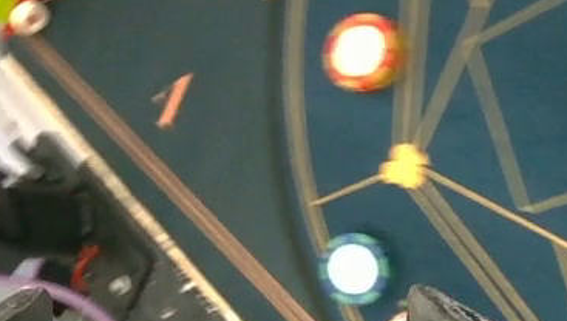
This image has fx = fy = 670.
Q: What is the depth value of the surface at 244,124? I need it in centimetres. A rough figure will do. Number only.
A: 45
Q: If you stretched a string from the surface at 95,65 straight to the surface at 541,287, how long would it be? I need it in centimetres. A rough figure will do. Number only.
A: 41
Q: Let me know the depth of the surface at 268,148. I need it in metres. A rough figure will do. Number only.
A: 0.44
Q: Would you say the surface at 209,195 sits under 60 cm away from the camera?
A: Yes
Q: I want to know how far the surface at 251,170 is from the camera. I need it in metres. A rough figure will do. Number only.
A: 0.44
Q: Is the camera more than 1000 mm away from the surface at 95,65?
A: No
